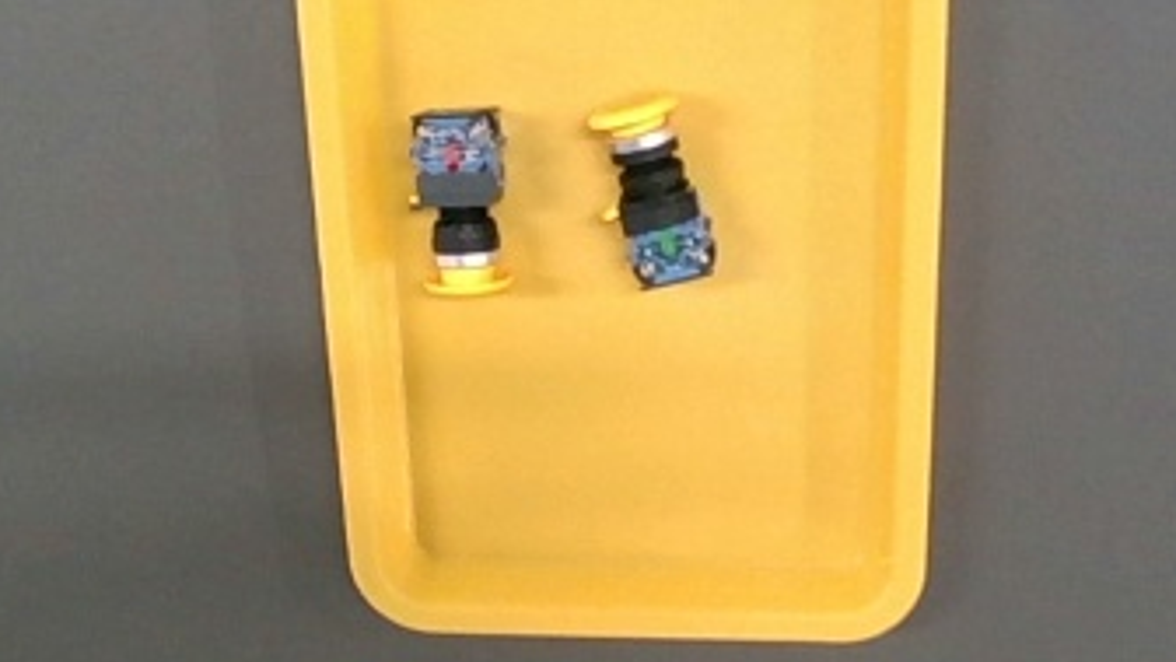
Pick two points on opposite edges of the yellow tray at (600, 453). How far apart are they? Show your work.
Real size ≈ 26.4 cm
Edge pixels: (323, 260), (936, 260)
Size in pixels = 936 - 323 = 613 px
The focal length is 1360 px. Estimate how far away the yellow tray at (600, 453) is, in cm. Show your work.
Depth = focal length × real size / size in pixels = 1360 × 26.4 / 613 = 58.6 cm
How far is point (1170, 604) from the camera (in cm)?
63.4
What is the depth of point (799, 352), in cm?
61.4
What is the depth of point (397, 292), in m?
0.620
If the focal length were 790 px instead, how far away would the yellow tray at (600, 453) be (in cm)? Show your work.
Depth = focal length × real size / size in pixels = 790 × 26.4 / 613 = 34.0 cm
